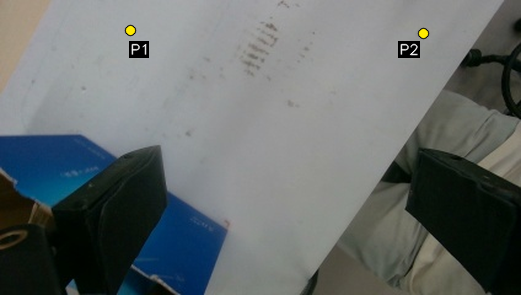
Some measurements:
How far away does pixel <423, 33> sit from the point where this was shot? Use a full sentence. The z-distance from the camera to pixel <423, 33> is 0.350 m.
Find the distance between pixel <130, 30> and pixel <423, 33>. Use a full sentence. The distance of pixel <130, 30> from pixel <423, 33> is about 0.390 m.
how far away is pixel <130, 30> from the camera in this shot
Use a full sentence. In camera coordinates, pixel <130, 30> has a depth of 0.353 m.
